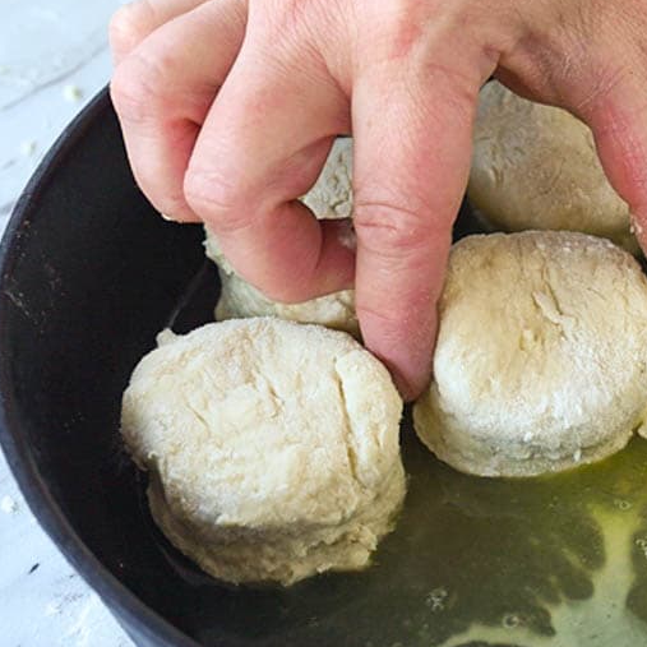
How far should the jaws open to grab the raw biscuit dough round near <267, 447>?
6.5 cm.

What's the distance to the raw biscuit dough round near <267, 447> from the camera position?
68.7 cm.

